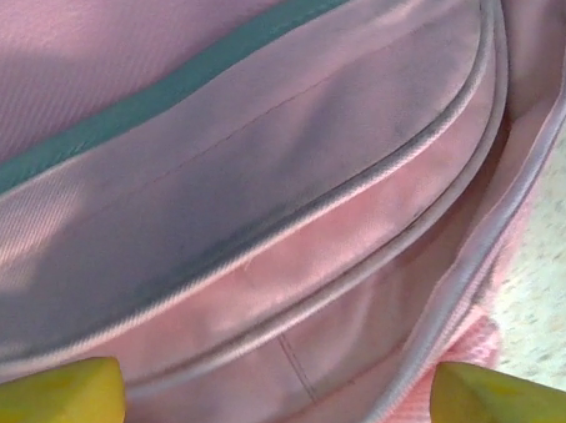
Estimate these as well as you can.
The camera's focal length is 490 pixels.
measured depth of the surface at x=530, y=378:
247 millimetres.
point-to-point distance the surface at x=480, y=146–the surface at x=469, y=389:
107 millimetres.
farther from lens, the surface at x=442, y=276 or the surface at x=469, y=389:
The surface at x=442, y=276.
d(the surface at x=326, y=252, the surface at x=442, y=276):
41 millimetres.
